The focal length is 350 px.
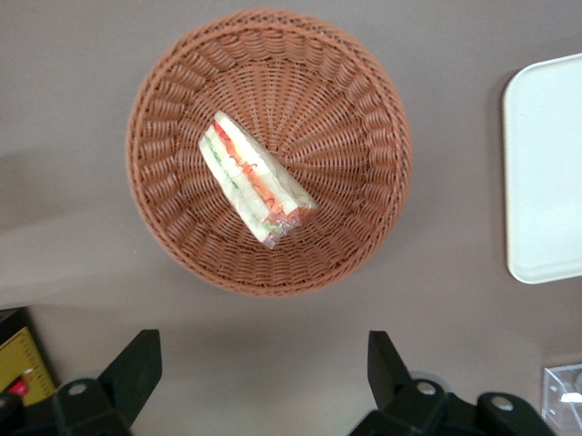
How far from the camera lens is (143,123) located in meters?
0.35

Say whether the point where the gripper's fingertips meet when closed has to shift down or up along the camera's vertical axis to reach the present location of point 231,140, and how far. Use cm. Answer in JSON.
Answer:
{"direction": "up", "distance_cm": 13.3}

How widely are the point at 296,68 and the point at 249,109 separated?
6.6cm

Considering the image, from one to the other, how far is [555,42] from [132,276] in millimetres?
560

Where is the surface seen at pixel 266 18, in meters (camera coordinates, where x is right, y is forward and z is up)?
(-0.024, 0.319, 0.186)

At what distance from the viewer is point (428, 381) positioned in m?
0.10

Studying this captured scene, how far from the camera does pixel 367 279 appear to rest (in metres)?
0.46

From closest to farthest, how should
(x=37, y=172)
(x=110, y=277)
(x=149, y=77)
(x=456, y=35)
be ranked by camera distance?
(x=149, y=77)
(x=456, y=35)
(x=37, y=172)
(x=110, y=277)

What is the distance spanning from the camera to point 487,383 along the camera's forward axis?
0.51 meters

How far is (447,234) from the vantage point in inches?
17.33

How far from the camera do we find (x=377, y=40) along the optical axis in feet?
1.22

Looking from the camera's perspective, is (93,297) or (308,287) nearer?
(308,287)

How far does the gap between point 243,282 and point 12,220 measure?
299 millimetres

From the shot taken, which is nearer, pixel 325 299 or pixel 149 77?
pixel 149 77

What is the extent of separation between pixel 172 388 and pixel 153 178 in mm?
319

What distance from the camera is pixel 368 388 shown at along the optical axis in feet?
1.68

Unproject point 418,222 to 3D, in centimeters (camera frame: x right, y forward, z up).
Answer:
(15.5, 43.5, 0.0)

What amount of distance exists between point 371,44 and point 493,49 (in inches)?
5.17

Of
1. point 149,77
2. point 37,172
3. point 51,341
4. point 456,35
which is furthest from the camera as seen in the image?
point 51,341

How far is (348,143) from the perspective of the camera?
15.40 inches

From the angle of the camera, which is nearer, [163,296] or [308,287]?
[308,287]

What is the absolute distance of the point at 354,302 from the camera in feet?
1.54

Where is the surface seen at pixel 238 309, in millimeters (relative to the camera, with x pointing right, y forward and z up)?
(-73, 472, -116)

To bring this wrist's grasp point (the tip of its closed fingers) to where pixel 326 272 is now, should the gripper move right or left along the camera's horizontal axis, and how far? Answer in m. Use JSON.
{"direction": "right", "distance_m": 0.050}

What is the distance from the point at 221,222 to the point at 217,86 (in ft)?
0.50

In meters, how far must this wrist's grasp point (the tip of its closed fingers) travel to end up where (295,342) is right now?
0.34

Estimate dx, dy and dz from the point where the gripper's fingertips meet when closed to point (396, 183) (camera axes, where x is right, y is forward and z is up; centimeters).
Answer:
(11.8, 19.7, 9.2)
